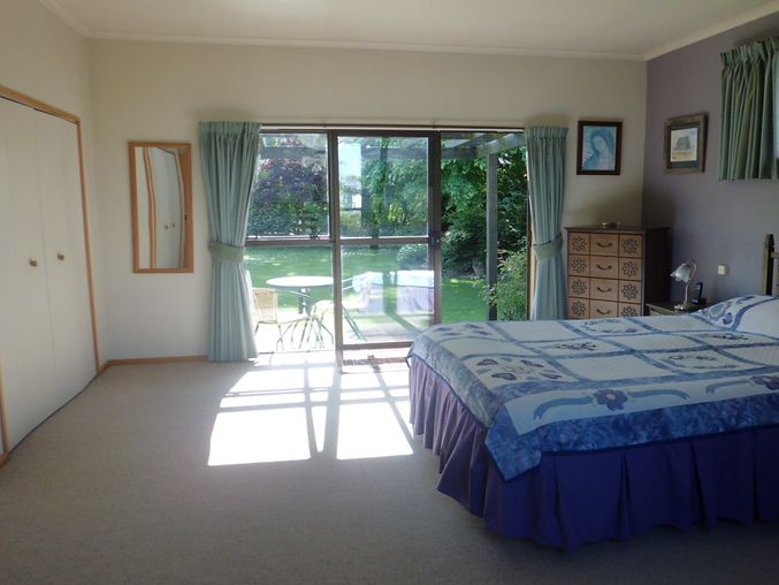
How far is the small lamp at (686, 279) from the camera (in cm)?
506.7
